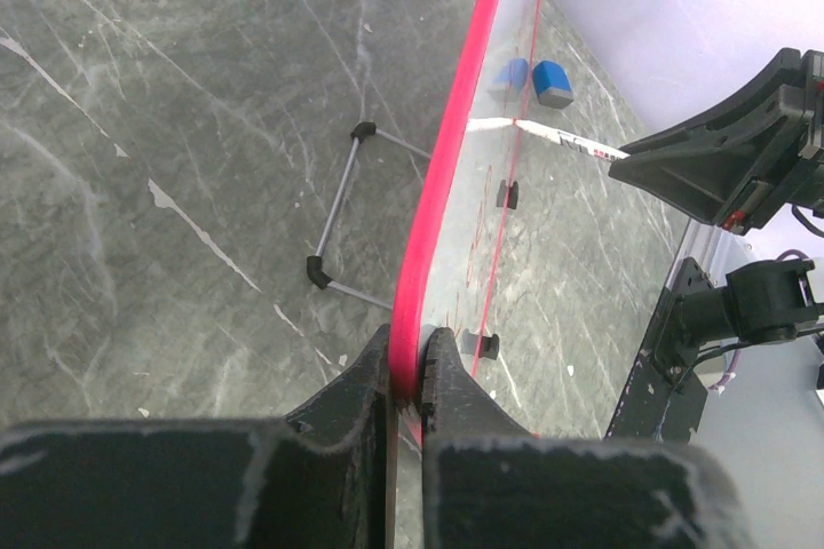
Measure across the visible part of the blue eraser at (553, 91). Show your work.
Real size ≈ 5.7 cm
Endpoints: (544, 61), (559, 108)
Apparent size = sqrt((559 - 544)^2 + (108 - 61)^2) = 49 px
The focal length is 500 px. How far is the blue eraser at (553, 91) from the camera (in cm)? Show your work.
Depth = focal length * real size / apparent size = 500 * 5.7 / 49 = 58.2 cm
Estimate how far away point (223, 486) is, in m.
0.032
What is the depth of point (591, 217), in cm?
58.5
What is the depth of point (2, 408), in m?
0.250
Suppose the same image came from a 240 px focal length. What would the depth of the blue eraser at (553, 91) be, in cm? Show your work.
Depth = focal length * real size / apparent size = 240 * 5.7 / 49 = 27.9 cm
